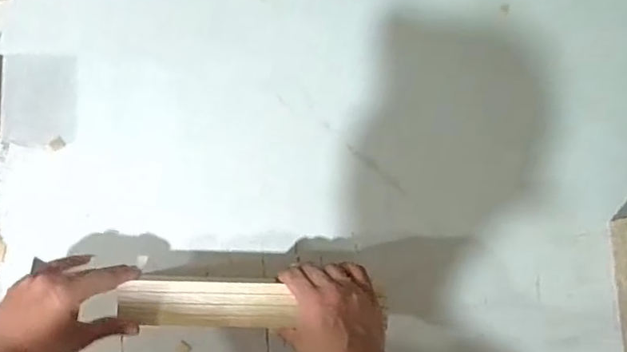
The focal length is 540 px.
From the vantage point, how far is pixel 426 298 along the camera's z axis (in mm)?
724

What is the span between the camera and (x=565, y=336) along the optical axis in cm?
72.4

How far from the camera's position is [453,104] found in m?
0.73

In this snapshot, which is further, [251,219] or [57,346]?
[251,219]

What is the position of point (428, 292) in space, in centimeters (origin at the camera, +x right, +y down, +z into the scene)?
(15.4, 15.9, 72.3)

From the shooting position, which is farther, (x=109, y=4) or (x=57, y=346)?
(x=109, y=4)

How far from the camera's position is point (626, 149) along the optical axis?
773 millimetres

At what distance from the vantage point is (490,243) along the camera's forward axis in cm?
73.7

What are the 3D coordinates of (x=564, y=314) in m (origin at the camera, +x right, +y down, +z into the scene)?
(0.335, 0.188, 0.727)

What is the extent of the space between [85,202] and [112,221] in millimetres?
44

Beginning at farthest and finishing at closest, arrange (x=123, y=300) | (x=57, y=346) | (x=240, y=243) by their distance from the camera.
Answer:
(x=240, y=243)
(x=123, y=300)
(x=57, y=346)

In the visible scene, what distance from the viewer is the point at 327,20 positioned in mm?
761

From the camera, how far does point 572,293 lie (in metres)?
0.73

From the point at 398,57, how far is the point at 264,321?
0.40m

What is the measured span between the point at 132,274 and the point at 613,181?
632mm

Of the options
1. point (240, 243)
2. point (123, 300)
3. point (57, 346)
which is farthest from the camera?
point (240, 243)

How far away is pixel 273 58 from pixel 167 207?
250mm

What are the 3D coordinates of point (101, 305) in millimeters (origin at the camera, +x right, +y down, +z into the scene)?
(-226, 138, 549)

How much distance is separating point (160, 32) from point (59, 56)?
0.14 m

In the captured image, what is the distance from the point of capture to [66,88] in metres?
0.70

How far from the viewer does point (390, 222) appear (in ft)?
2.40

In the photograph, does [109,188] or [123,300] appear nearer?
[123,300]

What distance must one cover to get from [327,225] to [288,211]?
0.185 ft
